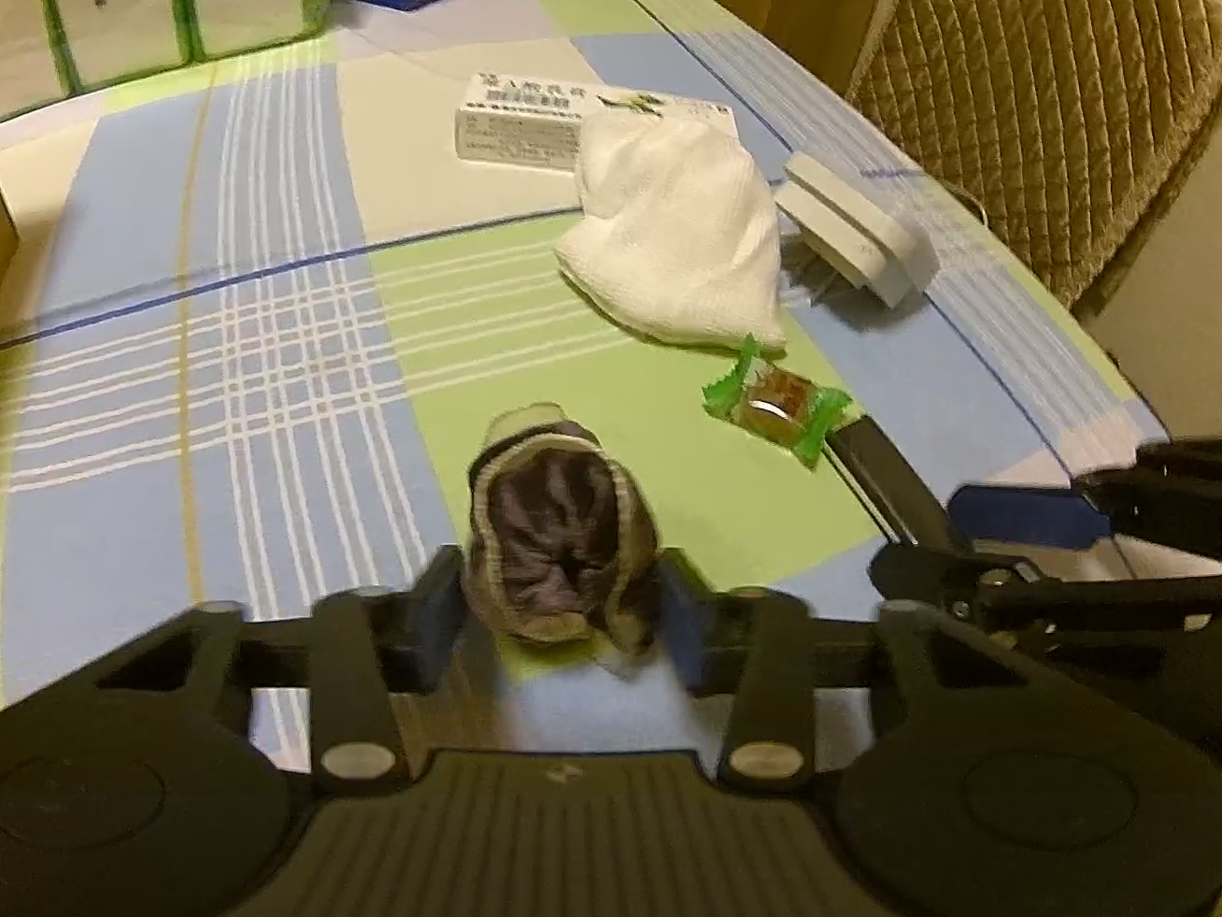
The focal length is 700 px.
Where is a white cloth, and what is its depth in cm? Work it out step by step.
Location: (673, 248)
Edge pixels: (582, 220), (778, 241)
Apparent size = sqrt((778 - 582)**2 + (241 - 220)**2) = 197 px
Actual size ~ 7.2 cm
Distance = focal length * actual size / apparent size = 700 * 7.2 / 197 = 25.6 cm
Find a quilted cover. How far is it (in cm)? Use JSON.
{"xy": [1046, 63], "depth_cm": 56.2}
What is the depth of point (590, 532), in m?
0.135
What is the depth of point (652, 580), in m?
0.141
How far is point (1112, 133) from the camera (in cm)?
51.3
